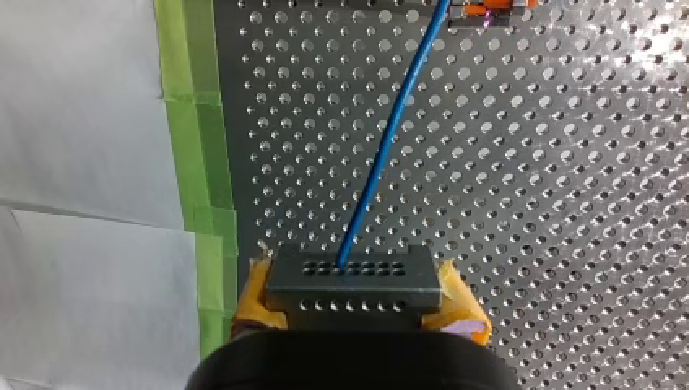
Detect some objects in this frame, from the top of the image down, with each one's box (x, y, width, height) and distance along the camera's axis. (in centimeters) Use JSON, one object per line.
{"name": "white paper sheet", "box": [0, 0, 182, 229], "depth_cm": 43.8}
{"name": "green tape", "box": [156, 0, 81, 358], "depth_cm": 39.0}
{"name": "white paper sheet", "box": [0, 208, 200, 182], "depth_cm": 52.0}

